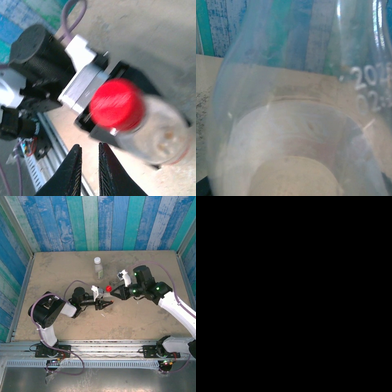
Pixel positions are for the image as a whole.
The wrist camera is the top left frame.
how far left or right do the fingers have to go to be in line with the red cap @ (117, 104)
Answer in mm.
right by 15 millimeters
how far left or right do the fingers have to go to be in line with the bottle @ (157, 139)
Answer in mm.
right by 57 millimeters
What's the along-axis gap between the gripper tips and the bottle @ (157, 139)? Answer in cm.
approx. 3.4 centimeters
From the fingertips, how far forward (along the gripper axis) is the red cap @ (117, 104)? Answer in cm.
approx. 0.6 centimeters
